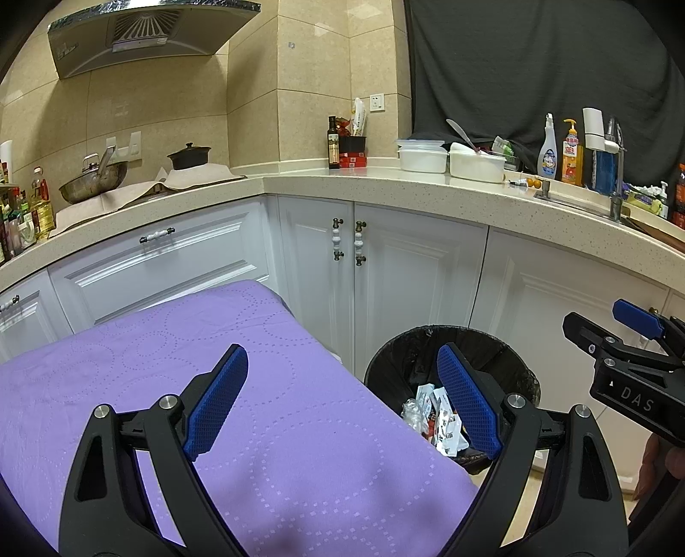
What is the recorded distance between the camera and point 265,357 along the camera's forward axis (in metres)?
0.306

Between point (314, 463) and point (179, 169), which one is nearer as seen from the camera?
point (314, 463)

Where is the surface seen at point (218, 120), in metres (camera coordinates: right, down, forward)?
(-0.677, -0.838, 1.117)

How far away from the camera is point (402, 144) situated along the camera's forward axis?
0.803m

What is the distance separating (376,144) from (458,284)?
88.4 centimetres

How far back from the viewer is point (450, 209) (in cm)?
46.4

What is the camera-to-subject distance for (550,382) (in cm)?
41.9

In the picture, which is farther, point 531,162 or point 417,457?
point 531,162

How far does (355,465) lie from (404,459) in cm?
4.2

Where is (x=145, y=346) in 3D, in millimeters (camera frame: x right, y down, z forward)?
(-301, 106, 306)

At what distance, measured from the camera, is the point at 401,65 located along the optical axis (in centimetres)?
92.7

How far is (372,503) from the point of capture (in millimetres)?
148

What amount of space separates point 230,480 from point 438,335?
1.355ft

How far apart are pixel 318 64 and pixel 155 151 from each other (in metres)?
0.876

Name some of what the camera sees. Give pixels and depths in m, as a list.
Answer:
- trash bin (412,364): 0.473 m
- purple cloth (256,406): 0.237 m

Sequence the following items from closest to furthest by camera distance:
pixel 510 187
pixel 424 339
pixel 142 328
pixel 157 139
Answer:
1. pixel 142 328
2. pixel 424 339
3. pixel 510 187
4. pixel 157 139

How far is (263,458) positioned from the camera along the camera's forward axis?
7.25 inches

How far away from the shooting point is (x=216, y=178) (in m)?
0.819
